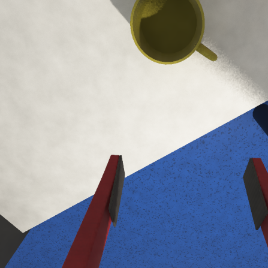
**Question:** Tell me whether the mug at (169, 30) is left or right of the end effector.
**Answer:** Left.

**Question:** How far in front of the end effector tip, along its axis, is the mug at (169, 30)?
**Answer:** 293 mm.

